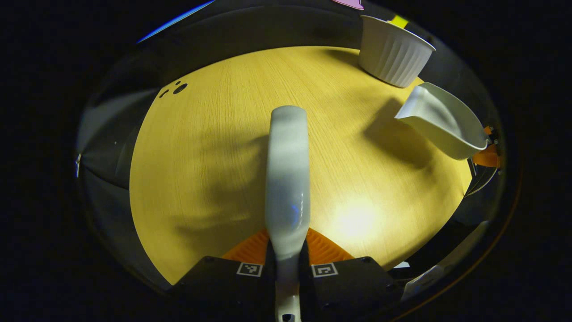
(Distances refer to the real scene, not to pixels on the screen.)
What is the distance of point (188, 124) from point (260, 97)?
0.149m

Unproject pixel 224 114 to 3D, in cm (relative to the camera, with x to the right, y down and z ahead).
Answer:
(-10.8, -9.4, 21.8)

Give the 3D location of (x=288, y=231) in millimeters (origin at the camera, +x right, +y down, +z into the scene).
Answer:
(1, 60, 98)

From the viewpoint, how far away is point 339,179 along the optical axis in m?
0.176

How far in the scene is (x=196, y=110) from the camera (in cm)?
22.6

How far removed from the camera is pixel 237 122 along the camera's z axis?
20.9cm

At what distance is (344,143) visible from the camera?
0.192 meters

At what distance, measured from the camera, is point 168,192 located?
17.3 centimetres

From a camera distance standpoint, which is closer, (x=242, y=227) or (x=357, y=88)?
(x=242, y=227)

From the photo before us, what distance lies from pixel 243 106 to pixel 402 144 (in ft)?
0.956

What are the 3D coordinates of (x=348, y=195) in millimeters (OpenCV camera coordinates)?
(80, 47, 168)

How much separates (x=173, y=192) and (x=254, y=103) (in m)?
0.218

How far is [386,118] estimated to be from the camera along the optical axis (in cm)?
20.9

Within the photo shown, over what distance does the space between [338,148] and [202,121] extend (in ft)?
0.767

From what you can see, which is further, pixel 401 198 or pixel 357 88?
pixel 357 88

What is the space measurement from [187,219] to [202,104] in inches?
9.46

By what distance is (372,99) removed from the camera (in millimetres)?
225

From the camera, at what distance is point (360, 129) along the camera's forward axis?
200mm

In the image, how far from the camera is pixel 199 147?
199 mm

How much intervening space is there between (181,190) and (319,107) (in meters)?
0.270

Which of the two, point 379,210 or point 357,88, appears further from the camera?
point 357,88
